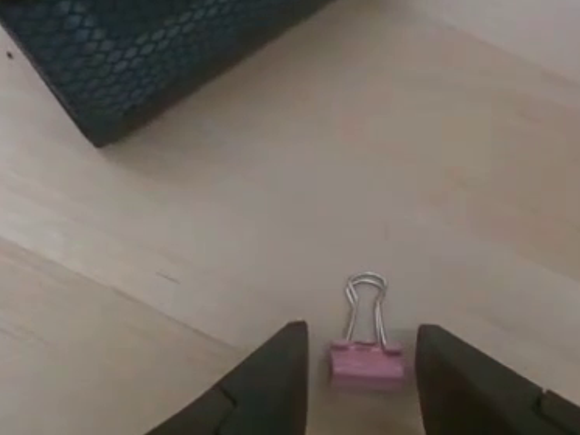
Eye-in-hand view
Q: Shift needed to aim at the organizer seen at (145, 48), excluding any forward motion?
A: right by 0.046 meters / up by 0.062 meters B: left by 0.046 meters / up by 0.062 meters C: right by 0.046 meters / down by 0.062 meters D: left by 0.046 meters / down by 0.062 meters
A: B
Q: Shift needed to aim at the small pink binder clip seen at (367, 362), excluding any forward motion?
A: Right by 0.001 meters / down by 0.001 meters
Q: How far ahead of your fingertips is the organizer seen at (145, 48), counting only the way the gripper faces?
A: 0.019 meters
